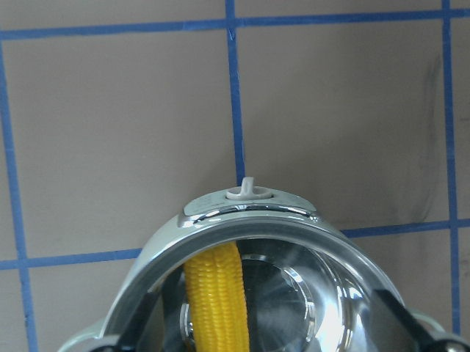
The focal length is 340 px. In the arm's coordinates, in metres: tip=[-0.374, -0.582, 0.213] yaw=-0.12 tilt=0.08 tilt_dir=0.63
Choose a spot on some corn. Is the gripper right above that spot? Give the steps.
Corn: pixel (213, 273)
Going straight down, the gripper lands at: (236, 220)
Gap right in the image ≈ -0.025 m
Gap up in the image ≈ -0.025 m
Image right, in the arm's axes = (cos(yaw), sin(yaw)) = (cos(-0.12), sin(-0.12)) = (0.993, -0.120)
Image up, in the arm's axes = (-sin(yaw), cos(yaw)) = (0.120, 0.993)
Move = gap right * image right + gap up * image up = -0.025 * (0.993, -0.120) + (-0.025) * (0.120, 0.993) = (-0.028, -0.022) m
Goal = tip + move = (-0.374, -0.582) + (-0.028, -0.022) = (-0.402, -0.604) m
Distance to move = sqrt((-0.028)^2 + (-0.022)^2) = 0.036 m
Lined up (within 0.02 m)? 0.036 >= 0.02, so no
